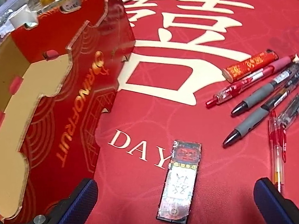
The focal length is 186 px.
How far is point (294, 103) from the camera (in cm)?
15.7
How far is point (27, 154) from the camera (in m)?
0.082
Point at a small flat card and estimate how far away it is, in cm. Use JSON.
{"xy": [179, 179], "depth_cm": 13.7}
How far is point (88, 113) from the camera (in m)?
0.148
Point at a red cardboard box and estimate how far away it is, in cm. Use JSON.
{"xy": [38, 114], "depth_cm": 9.1}
